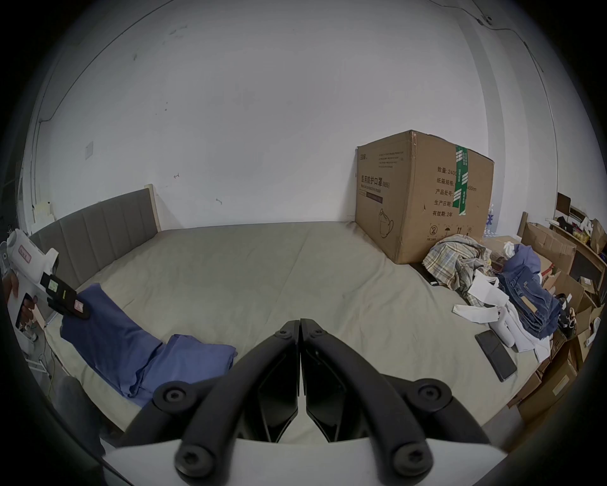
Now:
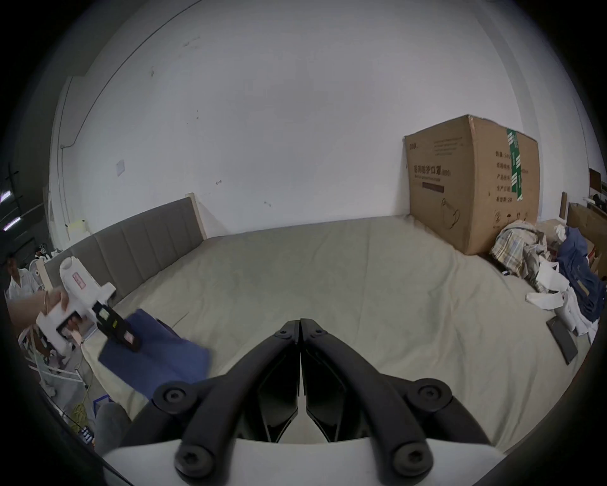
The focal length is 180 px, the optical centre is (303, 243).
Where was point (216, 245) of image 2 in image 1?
[167, 237]
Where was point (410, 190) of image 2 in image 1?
[356, 198]
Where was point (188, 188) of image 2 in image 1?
[148, 179]
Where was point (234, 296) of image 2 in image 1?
[173, 285]
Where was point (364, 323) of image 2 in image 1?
[274, 316]
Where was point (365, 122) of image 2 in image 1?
[320, 130]
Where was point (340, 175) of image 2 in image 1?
[289, 179]
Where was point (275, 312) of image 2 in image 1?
[203, 301]
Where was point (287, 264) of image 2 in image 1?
[224, 260]
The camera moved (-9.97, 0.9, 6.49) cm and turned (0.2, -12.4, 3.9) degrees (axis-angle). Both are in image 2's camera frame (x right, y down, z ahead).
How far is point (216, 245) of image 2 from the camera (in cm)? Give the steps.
Match in image 1: (167, 237)
Lens distortion: too large to triangulate
Depth by eye ≈ 107.0 cm
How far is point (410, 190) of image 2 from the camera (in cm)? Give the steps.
Match in image 1: (356, 198)
Lens distortion: too large to triangulate
Depth by eye ≈ 96.0 cm
